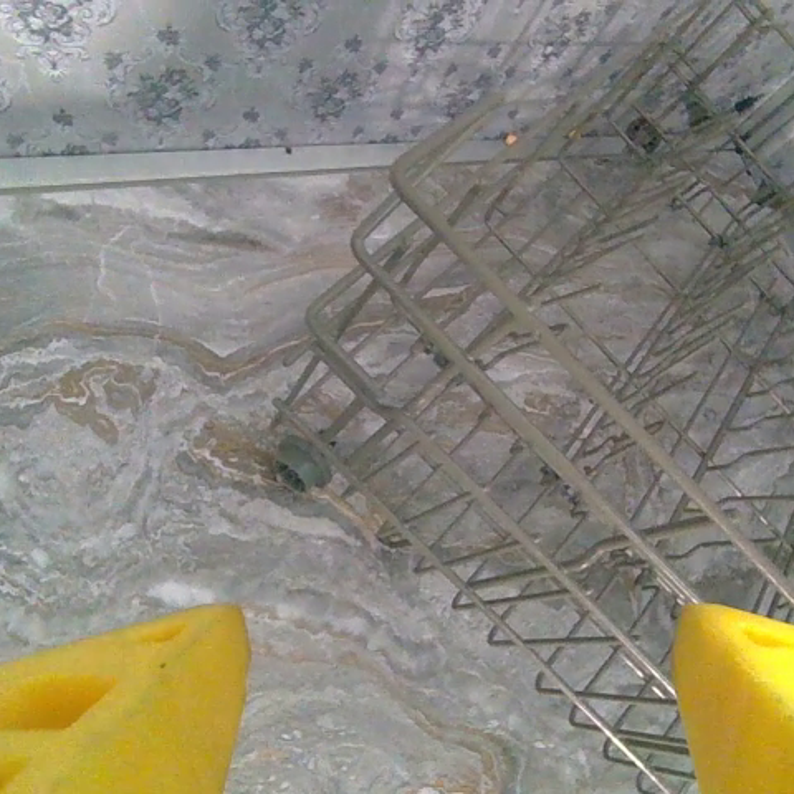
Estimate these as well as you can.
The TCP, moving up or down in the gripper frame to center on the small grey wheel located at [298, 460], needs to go 11.5 centimetres down.
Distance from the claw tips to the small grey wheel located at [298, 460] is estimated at 28.0 centimetres.
